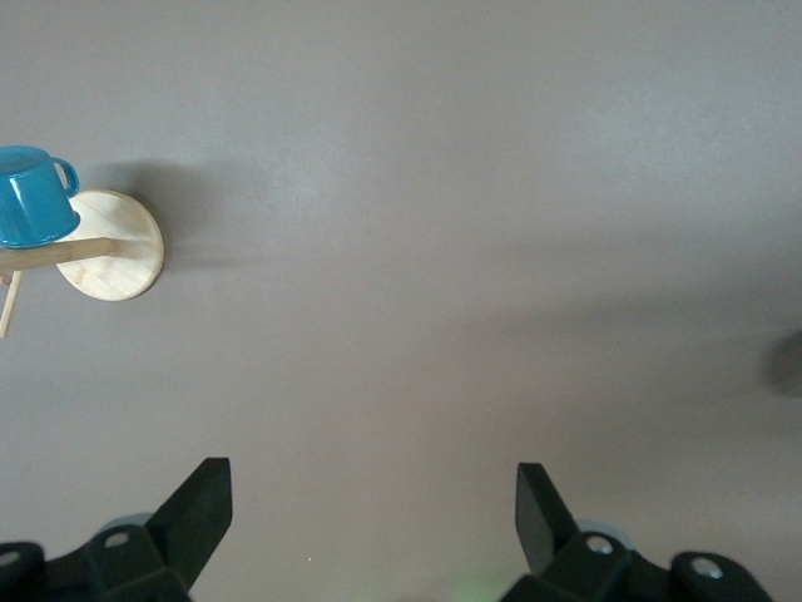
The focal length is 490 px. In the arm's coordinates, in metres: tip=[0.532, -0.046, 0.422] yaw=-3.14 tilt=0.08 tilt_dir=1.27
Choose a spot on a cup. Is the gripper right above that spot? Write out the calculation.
Cup: pixel (38, 216)
Going straight down, the gripper lands at: (404, 300)
Offset right in the image ≈ -0.326 m
Offset up in the image ≈ 0.105 m
Image right, in the arm's axes = (cos(yaw), sin(yaw)) = (cos(-3.14), sin(-3.14)) = (-1.000, -0.002)
Image up, in the arm's axes = (-sin(yaw), cos(yaw)) = (0.002, -1.000)
Move = offset right × image right + offset up × image up = -0.326 × (-1.000, -0.002) + 0.105 × (0.002, -1.000) = (0.326, -0.104) m
Target = tip + move = (0.532, -0.046) + (0.326, -0.104) = (0.858, -0.150) m
Distance to move = √(0.326² + (-0.104)²) = 0.342 m
Lined up (within 0.02 m)? 0.342 ≥ 0.02, so no
